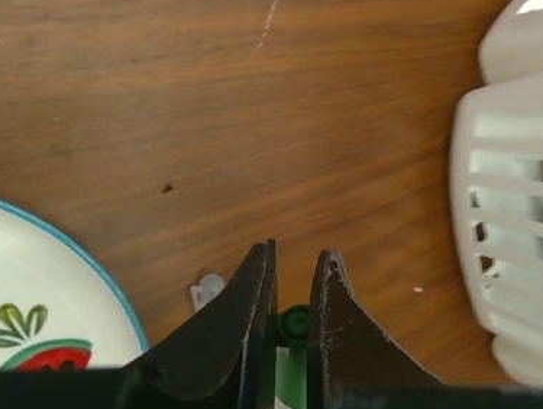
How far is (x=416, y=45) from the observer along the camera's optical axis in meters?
0.324

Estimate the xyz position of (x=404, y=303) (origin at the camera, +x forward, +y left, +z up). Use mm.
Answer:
(350, -83, -62)

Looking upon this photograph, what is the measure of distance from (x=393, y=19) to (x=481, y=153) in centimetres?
9.2

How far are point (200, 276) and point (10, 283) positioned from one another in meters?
0.083

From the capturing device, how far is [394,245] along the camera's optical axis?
339 millimetres

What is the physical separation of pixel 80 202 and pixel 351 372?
195 millimetres

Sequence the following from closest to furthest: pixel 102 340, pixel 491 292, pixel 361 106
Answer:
pixel 102 340
pixel 361 106
pixel 491 292

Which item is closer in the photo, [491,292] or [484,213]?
[484,213]

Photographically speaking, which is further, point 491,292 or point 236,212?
point 491,292

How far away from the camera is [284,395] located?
133 millimetres

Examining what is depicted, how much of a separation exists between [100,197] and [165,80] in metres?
0.059

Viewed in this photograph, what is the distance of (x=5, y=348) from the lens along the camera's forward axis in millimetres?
232

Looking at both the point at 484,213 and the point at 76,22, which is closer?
the point at 76,22

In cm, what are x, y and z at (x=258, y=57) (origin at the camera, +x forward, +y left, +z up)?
(27.5, 0.6, 7.2)

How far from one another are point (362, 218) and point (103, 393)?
11.37 inches

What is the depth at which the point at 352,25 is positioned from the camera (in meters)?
0.300

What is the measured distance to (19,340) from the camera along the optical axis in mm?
234

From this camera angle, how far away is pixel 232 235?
0.283 m

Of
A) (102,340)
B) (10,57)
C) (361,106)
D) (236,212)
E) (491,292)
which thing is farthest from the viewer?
(491,292)

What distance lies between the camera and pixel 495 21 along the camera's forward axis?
356 mm

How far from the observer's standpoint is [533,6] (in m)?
0.316

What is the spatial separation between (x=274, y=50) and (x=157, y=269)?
0.391 feet

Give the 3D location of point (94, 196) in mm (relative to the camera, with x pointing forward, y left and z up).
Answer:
(248, 74, 4)
